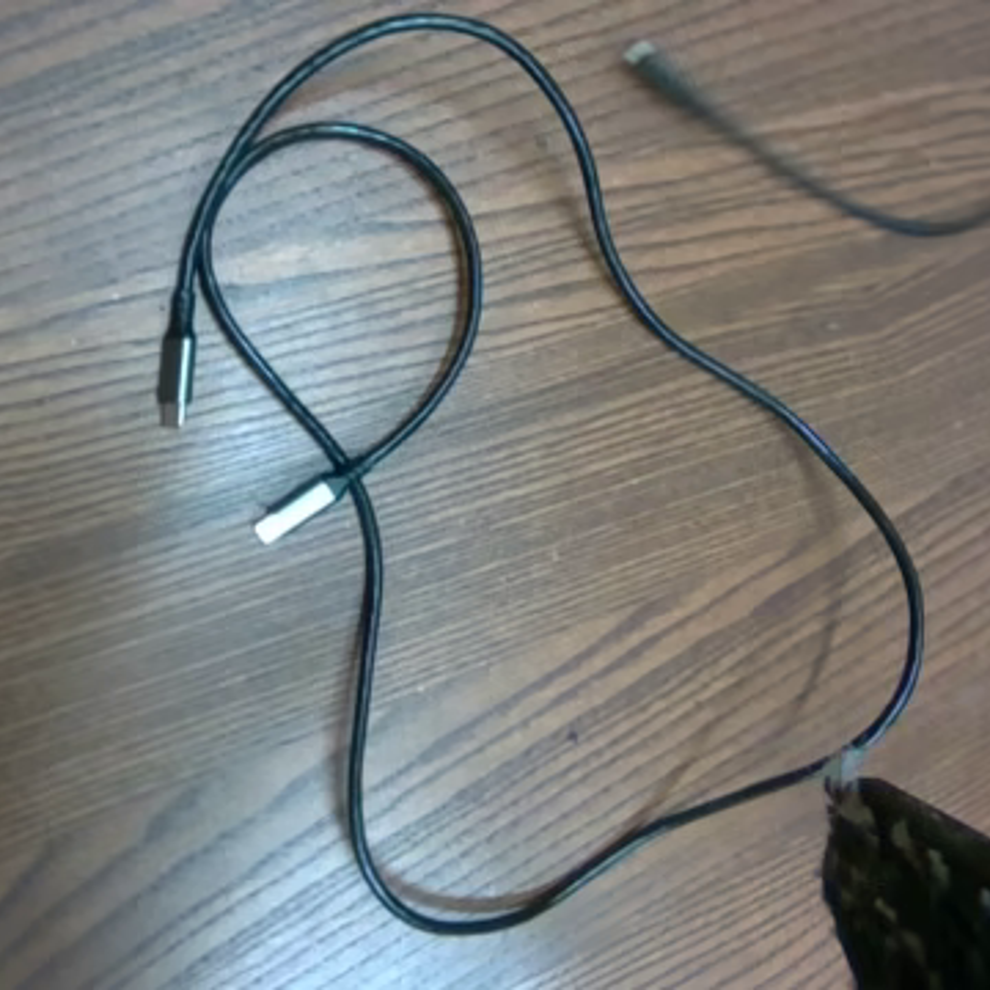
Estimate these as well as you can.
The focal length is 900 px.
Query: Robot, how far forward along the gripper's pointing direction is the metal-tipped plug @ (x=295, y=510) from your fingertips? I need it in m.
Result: around 0.194 m
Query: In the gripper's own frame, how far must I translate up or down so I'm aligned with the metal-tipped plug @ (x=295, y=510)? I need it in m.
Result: down by 0.063 m
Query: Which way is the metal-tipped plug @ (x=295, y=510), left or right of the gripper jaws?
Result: left
